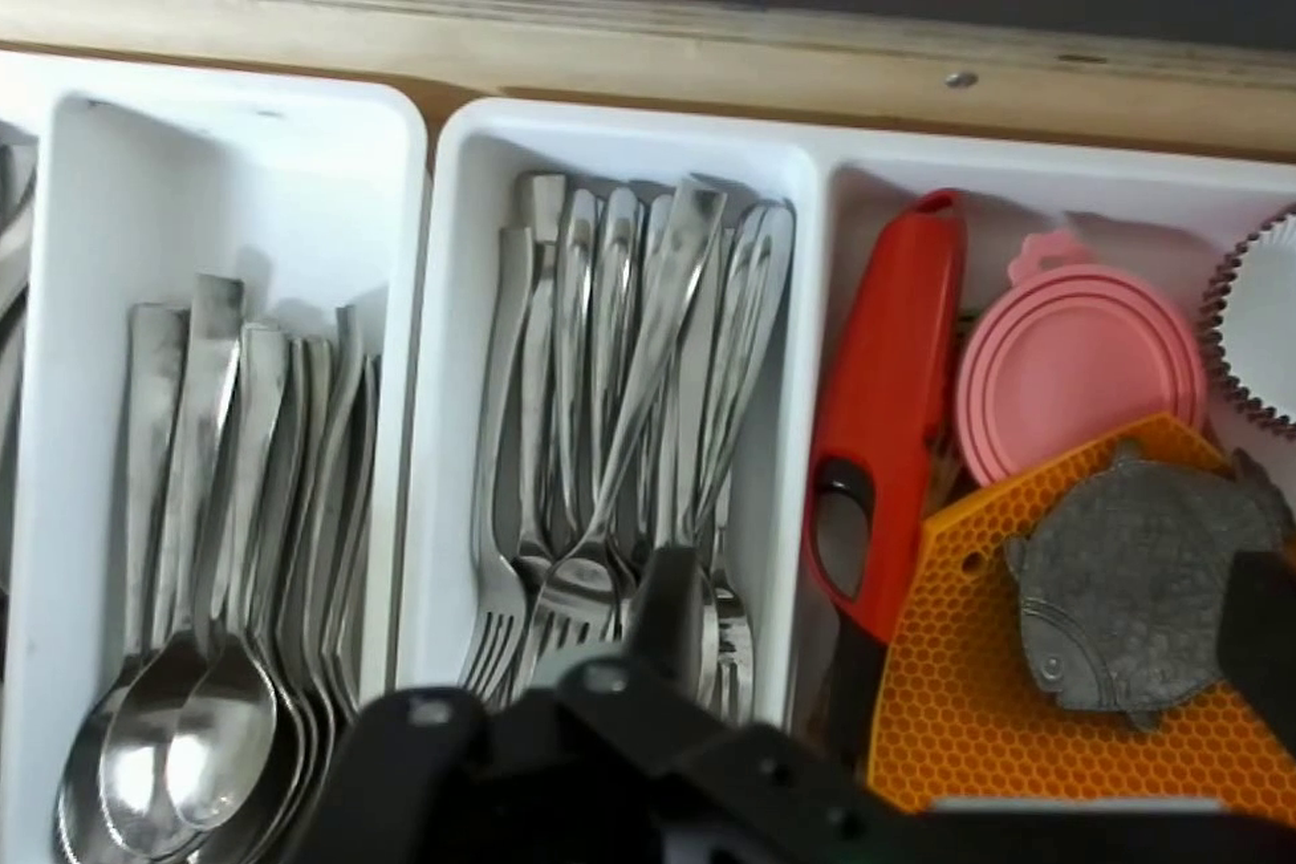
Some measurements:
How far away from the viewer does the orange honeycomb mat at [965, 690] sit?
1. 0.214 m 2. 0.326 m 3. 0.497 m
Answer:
2. 0.326 m
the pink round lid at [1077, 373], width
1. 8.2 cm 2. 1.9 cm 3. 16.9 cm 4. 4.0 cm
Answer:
1. 8.2 cm
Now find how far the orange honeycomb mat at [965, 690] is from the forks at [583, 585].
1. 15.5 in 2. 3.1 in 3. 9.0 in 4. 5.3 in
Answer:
4. 5.3 in
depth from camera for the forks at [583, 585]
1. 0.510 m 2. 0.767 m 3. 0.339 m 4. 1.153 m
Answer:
3. 0.339 m
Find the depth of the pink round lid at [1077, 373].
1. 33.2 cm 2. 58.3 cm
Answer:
1. 33.2 cm
